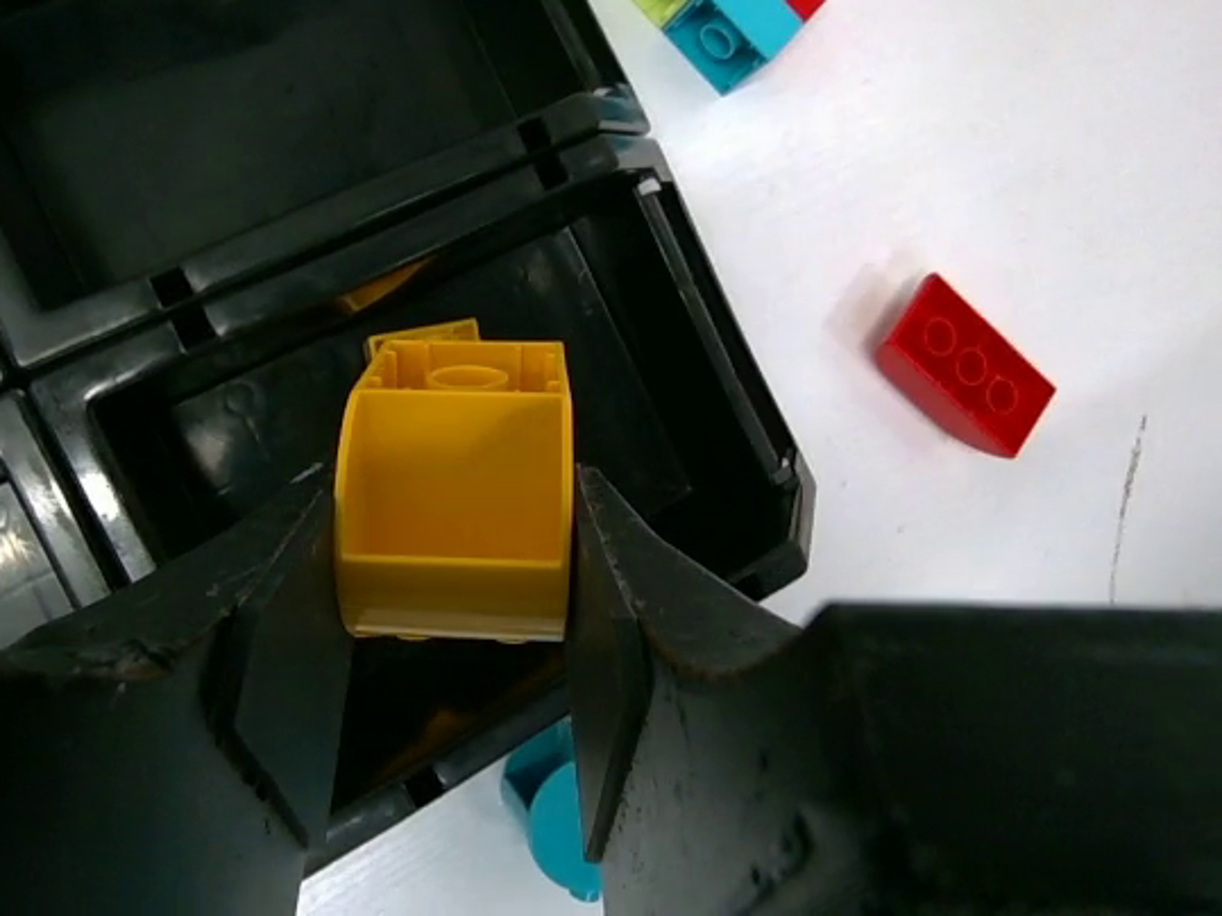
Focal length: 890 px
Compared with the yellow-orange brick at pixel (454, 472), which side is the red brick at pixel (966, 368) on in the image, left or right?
right
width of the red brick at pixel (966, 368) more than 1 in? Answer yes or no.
yes
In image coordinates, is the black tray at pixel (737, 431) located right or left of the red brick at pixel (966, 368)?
left
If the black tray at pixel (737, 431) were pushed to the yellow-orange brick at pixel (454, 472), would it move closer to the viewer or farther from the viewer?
closer
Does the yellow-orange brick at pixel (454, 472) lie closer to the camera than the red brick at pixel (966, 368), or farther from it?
closer
